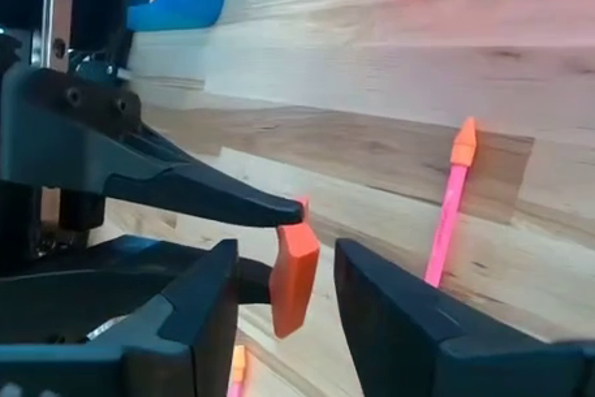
**Question:** Poking the thin pink stick @ (449, 207) so it moves toward the image's vertical centre line: left or right side?
A) left B) right
**Answer:** B

**Question:** If the photo were mistakenly rotated 180 degrees and then flipped top-to-bottom, which side of centre would the thin pink stick @ (449, 207) be on, right or left?
A) left B) right
**Answer:** A

